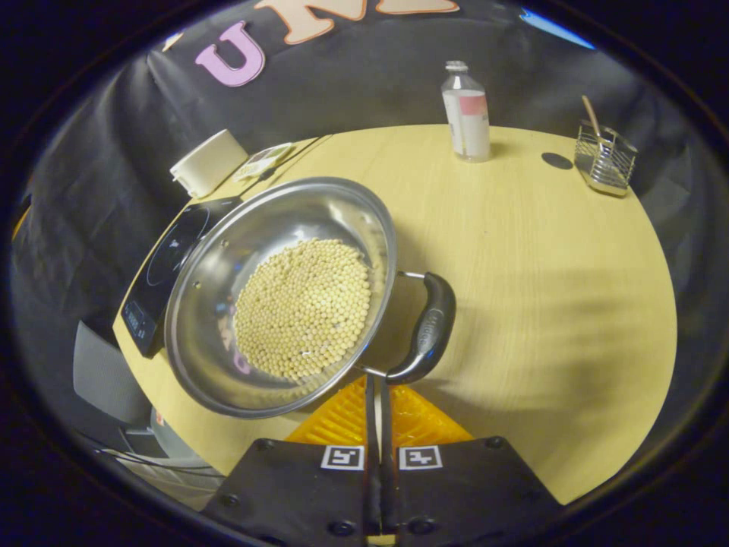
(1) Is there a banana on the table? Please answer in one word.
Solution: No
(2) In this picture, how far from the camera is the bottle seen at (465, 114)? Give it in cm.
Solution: 25.0 cm
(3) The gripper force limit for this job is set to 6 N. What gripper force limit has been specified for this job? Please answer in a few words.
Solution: 6 N
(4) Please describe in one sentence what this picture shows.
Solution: A wide-angle view from a gripper shows a metal pan holding many small, round, pale yellow pieces at a light wooden table, with a black cooktop, a clear bottle and a wire basket also in view.
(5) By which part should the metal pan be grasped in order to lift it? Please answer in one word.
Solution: Handle
